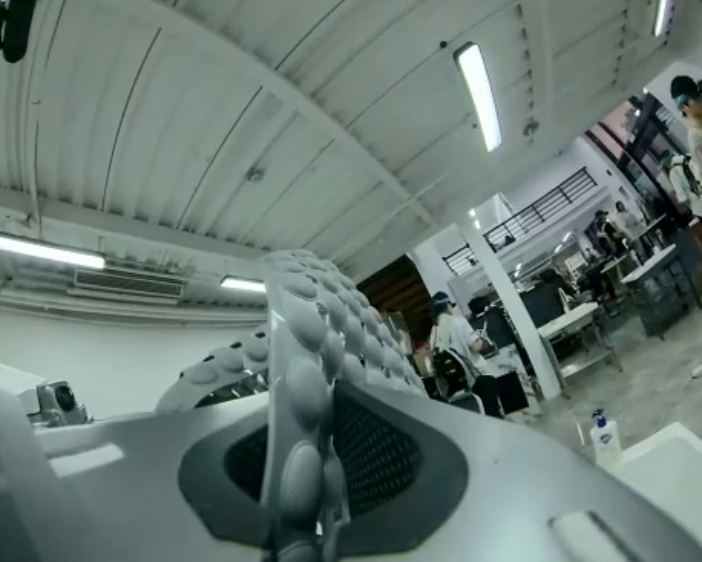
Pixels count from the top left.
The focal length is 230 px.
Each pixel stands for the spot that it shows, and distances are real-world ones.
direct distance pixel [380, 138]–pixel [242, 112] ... 1.18 m
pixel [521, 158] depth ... 2.73 m
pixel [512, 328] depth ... 2.73 m
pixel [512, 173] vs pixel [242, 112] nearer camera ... pixel [242, 112]
